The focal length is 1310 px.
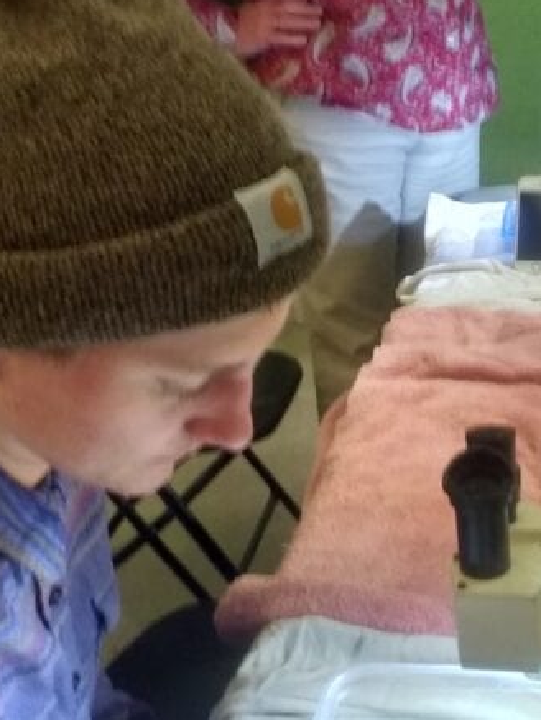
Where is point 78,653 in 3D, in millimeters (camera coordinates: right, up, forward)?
(-152, -234, 1058)

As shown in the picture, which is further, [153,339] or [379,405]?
[379,405]

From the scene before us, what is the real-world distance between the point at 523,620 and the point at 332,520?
504 millimetres

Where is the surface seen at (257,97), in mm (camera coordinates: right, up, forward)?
(-7, 157, 800)

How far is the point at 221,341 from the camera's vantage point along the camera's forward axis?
2.66 feet

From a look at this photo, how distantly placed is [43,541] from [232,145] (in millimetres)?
319

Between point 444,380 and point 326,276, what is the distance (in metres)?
0.80

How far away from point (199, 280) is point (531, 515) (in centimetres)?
26

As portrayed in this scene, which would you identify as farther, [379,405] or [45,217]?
[379,405]

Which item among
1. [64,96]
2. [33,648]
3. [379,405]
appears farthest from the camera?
[379,405]

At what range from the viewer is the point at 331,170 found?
2.22 metres

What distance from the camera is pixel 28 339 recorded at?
759 mm

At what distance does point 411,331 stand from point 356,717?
76 cm

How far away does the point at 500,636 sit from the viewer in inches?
30.3

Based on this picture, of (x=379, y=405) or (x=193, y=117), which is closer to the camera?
(x=193, y=117)

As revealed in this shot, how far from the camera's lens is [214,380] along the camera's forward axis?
0.83 meters

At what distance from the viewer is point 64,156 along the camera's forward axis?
73 cm

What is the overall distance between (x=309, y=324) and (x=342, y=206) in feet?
0.85

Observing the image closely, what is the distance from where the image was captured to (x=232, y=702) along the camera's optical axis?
1032 millimetres

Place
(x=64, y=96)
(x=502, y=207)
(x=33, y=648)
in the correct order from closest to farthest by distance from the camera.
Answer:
1. (x=64, y=96)
2. (x=33, y=648)
3. (x=502, y=207)

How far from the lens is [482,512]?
0.75m

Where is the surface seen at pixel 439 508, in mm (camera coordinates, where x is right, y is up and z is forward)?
(165, -145, 1262)

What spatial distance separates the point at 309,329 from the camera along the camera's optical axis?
7.95 ft
